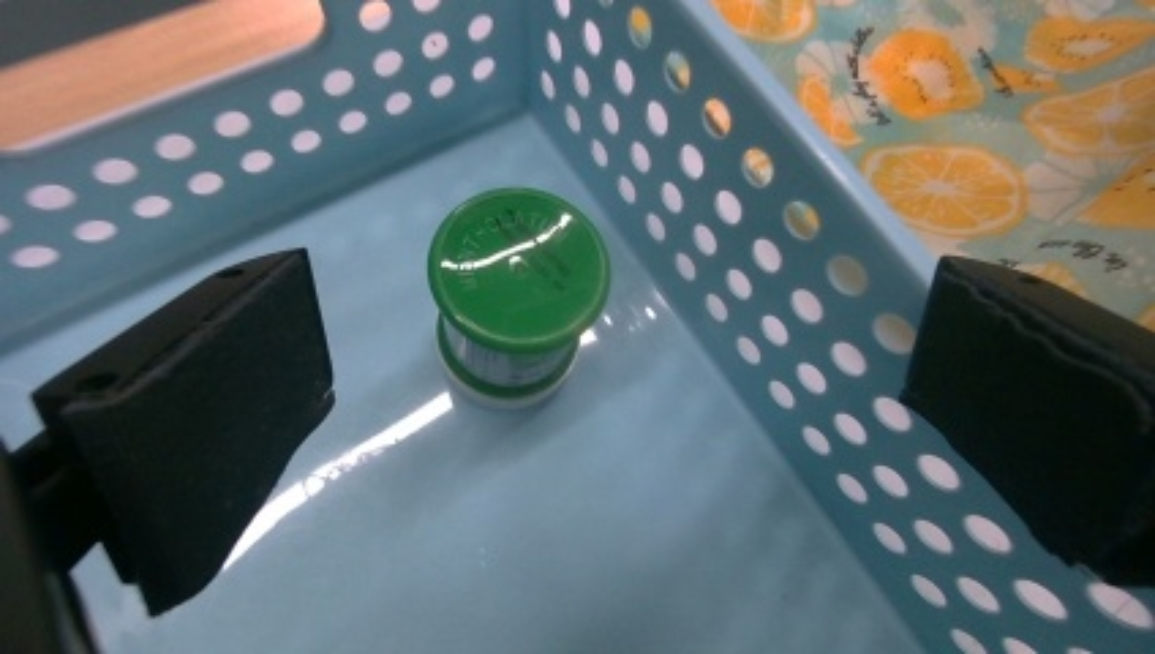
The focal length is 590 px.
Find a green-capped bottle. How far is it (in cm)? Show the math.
Location: (518, 292)
Edge pixels: (434, 295), (606, 295)
Apparent span = 606 - 434 = 172 px
True span ~ 3.7 cm
Distance = focal length * true span / apparent span = 590 * 3.7 / 172 = 12.7 cm
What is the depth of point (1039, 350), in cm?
6.6
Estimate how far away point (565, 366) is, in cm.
16.1
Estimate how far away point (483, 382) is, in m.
0.156
